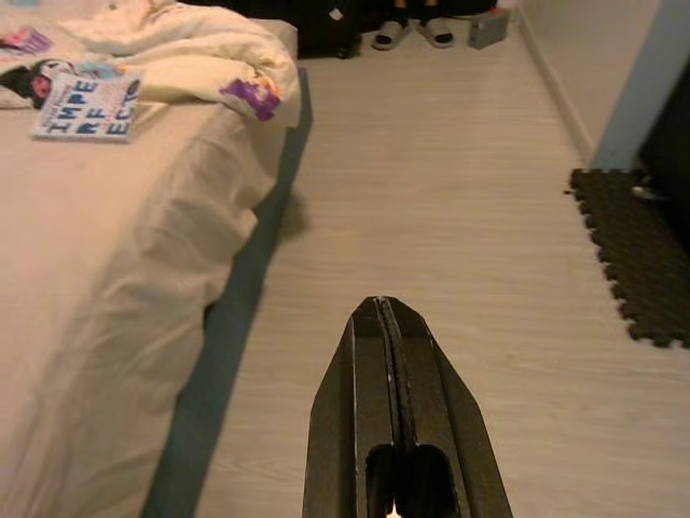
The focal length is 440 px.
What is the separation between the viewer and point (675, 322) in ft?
3.102

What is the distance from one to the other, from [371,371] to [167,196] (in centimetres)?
70.7

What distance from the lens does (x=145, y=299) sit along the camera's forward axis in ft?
2.027

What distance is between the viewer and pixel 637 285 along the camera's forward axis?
3.334 feet

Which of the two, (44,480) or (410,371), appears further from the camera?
(44,480)

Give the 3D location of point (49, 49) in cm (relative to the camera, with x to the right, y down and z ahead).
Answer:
(-75.9, -53.0, 112.3)

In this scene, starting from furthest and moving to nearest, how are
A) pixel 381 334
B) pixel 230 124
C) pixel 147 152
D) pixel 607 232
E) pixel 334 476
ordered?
pixel 607 232 > pixel 230 124 > pixel 147 152 > pixel 381 334 > pixel 334 476

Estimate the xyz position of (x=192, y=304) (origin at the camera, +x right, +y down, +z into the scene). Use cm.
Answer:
(-24.7, 7.7, 70.9)

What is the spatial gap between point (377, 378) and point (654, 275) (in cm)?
118.8

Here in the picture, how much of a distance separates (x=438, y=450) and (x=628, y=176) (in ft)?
4.749

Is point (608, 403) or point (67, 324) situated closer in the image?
point (67, 324)

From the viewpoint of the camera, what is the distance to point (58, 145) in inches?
31.39

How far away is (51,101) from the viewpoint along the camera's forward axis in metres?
0.842

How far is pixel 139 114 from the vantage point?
0.824 m

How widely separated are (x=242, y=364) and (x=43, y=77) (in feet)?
2.408

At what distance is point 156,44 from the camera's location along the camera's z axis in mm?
957

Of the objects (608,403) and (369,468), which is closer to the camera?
(369,468)

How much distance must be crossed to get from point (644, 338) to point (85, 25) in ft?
4.572

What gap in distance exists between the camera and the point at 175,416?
2.424ft

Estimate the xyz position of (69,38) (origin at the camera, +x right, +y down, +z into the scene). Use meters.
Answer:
(-0.725, -0.572, 1.152)

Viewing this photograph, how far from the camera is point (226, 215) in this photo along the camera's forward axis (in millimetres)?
836

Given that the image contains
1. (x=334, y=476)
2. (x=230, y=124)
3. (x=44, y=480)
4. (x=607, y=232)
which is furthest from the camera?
(x=607, y=232)

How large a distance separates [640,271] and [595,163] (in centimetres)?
40.5
